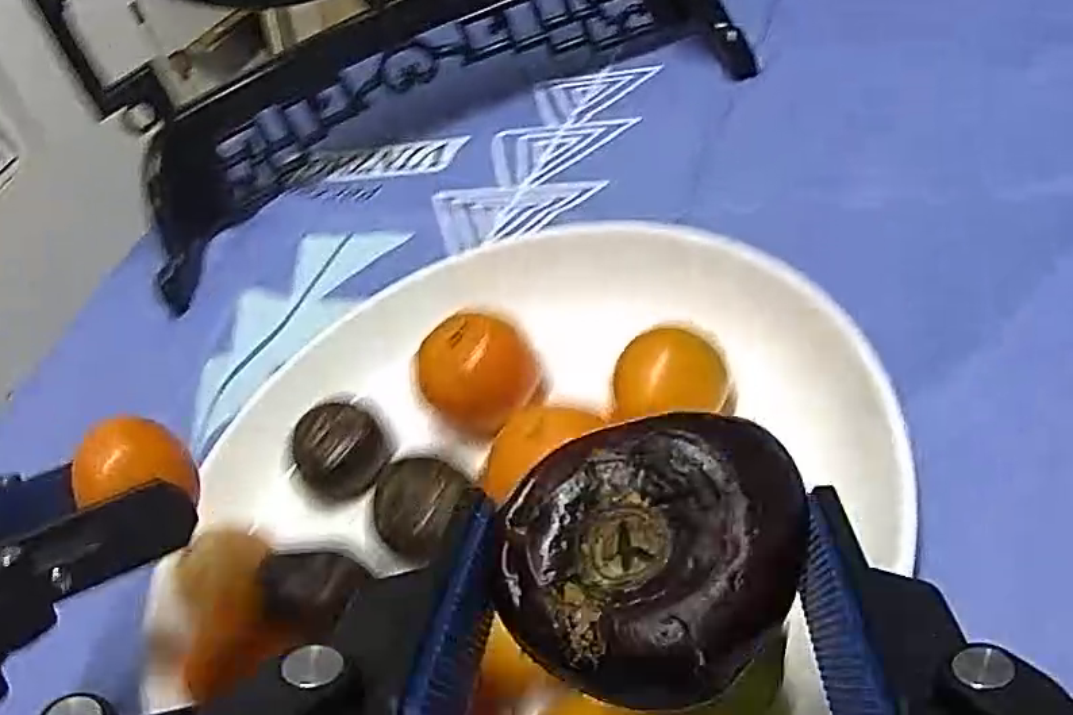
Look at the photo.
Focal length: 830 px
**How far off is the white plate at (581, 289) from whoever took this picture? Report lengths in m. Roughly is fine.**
Approx. 0.32 m.

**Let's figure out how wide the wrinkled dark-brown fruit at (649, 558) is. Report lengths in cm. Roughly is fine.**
Approx. 4 cm.

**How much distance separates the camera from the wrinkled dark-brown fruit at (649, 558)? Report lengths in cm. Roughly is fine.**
Approx. 11 cm.

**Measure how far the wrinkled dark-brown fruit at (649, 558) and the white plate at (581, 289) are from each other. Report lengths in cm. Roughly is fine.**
Approx. 21 cm.

